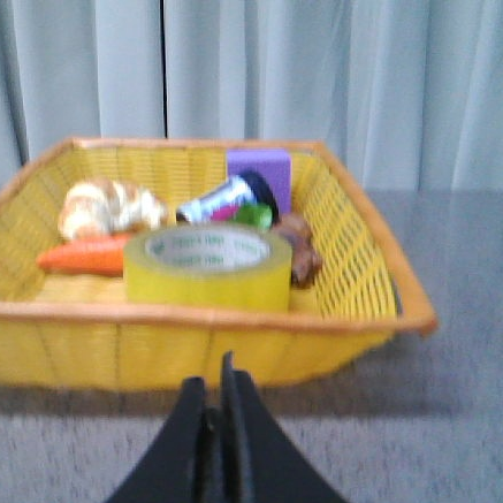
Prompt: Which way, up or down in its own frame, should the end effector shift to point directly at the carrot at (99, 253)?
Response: In the gripper frame, pointing straight at the carrot at (99, 253) requires the gripper to move down.

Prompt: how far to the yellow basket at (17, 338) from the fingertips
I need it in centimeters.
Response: It measures 19.8 cm.

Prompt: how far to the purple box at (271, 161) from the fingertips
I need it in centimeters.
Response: It measures 43.7 cm.

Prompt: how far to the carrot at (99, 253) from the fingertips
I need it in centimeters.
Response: It measures 33.9 cm.

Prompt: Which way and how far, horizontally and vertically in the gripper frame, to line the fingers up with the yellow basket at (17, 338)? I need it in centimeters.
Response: It's 10.0 cm to the left and 6.6 cm down in the gripper's frame.

